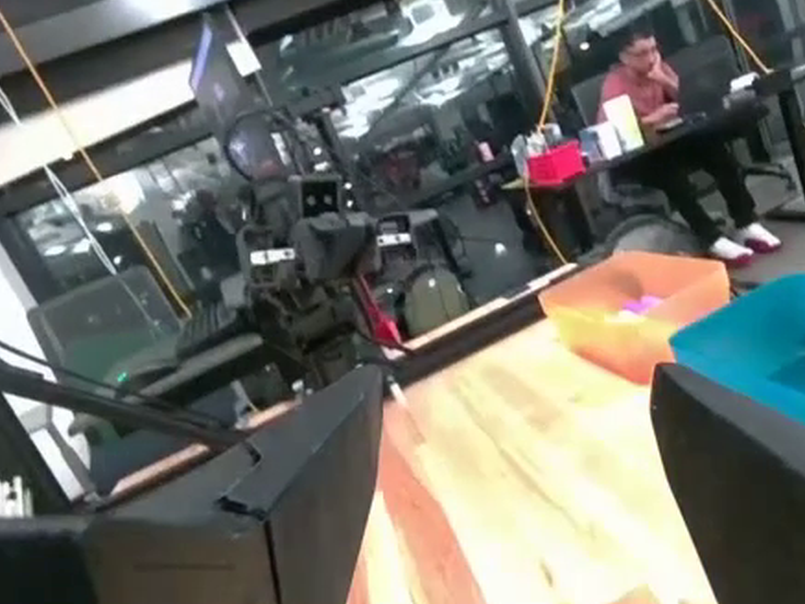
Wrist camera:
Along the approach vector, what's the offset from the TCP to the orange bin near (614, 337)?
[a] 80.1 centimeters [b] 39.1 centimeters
[b] 39.1 centimeters
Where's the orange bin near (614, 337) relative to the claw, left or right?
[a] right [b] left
[a] right
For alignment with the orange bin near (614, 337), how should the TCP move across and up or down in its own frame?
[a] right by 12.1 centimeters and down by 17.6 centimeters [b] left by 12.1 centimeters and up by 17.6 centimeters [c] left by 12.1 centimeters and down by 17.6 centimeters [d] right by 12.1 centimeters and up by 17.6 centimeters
[a] right by 12.1 centimeters and down by 17.6 centimeters
